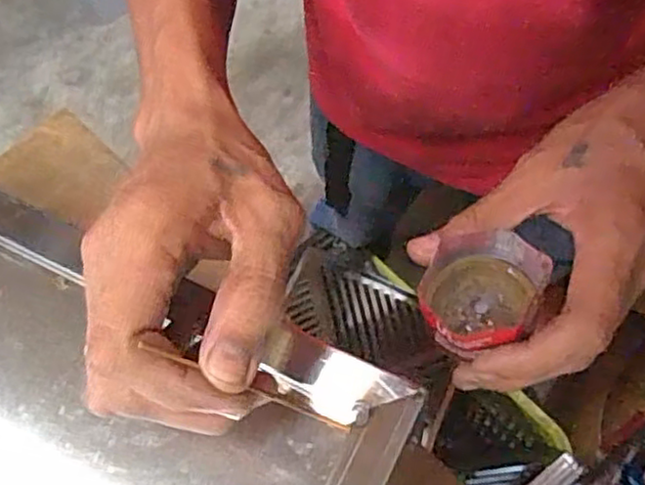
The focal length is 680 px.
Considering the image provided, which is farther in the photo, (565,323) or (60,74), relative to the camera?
(60,74)

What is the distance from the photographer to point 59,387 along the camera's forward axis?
29.7 cm

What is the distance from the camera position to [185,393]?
0.217m

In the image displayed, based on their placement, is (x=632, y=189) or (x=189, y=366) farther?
(x=632, y=189)

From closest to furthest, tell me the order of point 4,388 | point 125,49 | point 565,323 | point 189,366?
1. point 189,366
2. point 565,323
3. point 4,388
4. point 125,49

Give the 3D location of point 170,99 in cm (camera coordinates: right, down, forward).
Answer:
(-6.6, -6.2, 29.3)

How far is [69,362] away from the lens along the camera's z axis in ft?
0.987

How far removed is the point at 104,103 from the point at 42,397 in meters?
1.461

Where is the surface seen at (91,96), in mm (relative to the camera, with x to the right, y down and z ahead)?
(-568, -359, 1669)

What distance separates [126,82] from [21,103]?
28.2 centimetres

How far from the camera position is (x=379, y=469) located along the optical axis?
9.93 inches

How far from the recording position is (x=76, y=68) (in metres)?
1.734

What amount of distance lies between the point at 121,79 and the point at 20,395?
58.05 inches

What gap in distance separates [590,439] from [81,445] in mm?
1036

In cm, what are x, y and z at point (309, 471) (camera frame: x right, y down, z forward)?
(-0.5, 9.1, 26.8)

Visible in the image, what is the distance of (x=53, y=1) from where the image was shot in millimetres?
1858

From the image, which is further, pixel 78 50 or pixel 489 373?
pixel 78 50

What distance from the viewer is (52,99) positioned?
1694mm

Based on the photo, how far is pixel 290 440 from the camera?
0.903 ft

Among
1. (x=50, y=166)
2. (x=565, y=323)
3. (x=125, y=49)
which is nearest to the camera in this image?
(x=565, y=323)

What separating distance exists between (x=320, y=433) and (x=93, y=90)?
1581mm

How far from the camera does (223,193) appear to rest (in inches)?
9.65

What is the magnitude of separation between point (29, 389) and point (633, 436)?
1044 mm
